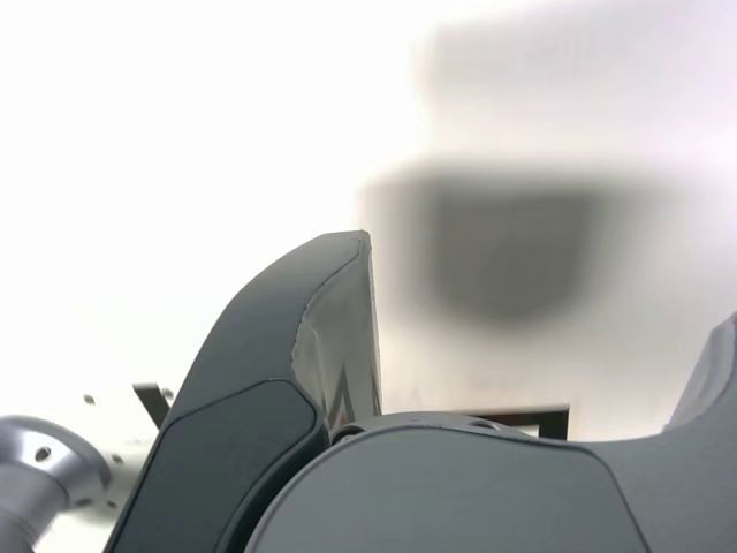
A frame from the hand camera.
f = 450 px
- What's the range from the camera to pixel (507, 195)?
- 21.2 centimetres
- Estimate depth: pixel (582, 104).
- 18.8 centimetres
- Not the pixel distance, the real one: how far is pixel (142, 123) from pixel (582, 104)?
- 20.0 centimetres
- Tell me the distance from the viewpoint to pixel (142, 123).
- 21.3 centimetres
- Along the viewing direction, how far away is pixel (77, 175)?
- 23.1 centimetres
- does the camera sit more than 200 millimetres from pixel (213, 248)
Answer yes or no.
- yes
